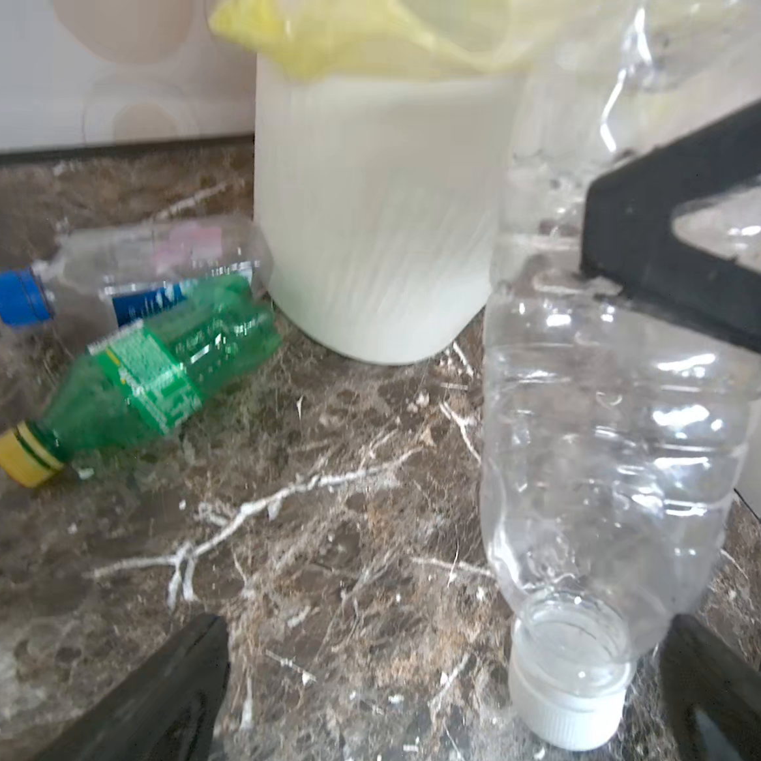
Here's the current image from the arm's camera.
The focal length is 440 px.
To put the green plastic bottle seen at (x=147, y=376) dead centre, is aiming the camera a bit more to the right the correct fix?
no
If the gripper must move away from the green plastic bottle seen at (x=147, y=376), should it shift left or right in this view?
right
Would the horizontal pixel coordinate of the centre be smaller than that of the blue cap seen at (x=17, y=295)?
no
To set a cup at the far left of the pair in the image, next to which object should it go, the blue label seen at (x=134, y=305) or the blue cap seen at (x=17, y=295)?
the blue cap
